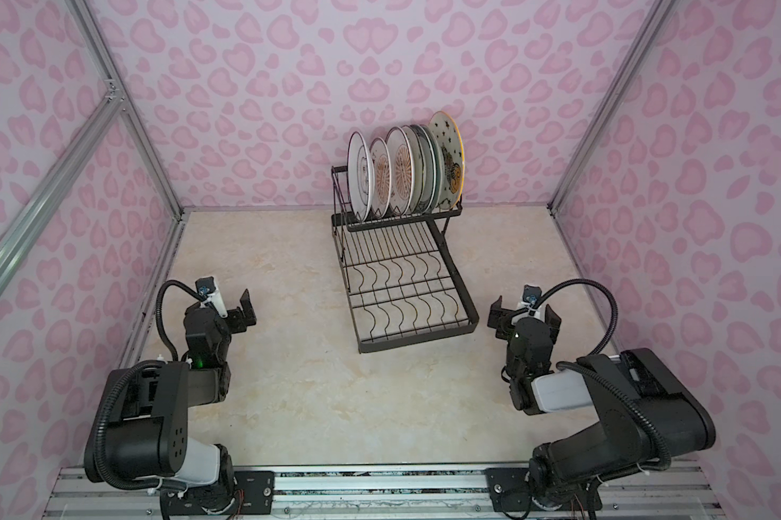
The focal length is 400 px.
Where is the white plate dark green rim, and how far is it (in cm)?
(429, 196), 84.0 cm
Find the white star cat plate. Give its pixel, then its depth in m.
(454, 174), 0.868 m
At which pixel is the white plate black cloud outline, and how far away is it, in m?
(357, 181), 0.947 m
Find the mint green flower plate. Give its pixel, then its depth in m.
(430, 197), 0.841 m
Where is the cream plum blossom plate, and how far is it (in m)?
(416, 200), 0.837 m
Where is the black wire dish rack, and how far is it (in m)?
(406, 284), 1.030 m
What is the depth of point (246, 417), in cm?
84.4
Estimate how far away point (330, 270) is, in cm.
108.2
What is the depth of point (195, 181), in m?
1.189
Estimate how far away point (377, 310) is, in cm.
98.7
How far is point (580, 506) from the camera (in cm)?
72.8
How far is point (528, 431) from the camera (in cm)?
82.3
